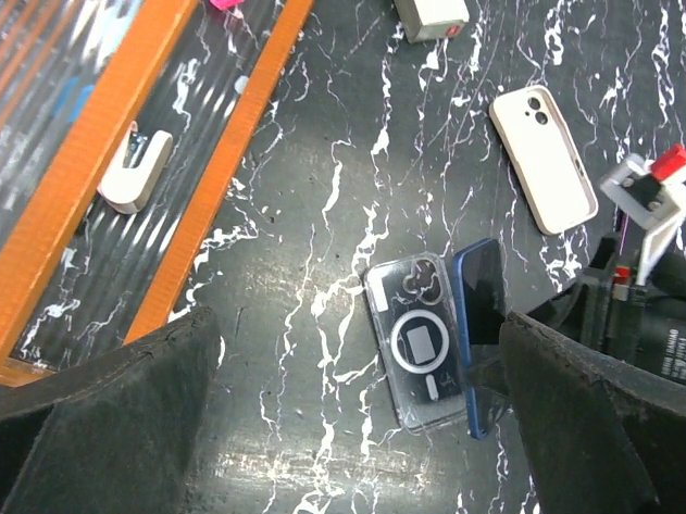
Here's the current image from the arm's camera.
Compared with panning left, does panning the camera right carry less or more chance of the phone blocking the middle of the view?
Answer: More.
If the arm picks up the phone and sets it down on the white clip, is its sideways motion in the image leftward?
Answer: Yes.
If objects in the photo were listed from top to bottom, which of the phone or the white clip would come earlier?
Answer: The white clip.
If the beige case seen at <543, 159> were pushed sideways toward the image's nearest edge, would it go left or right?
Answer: Right.
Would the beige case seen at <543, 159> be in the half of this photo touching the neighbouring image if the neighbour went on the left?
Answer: No.
